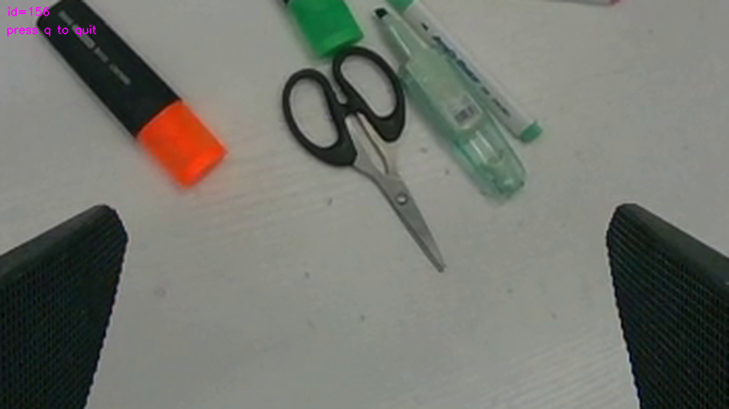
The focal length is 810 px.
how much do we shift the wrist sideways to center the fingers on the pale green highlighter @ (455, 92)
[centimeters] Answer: 3.6 centimetres to the right, approximately.
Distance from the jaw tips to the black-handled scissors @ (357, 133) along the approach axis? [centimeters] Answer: Looks like 17.9 centimetres.
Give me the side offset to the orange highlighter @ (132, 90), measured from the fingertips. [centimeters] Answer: 11.1 centimetres to the left.
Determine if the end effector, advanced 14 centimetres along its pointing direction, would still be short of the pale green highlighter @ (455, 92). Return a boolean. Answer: True
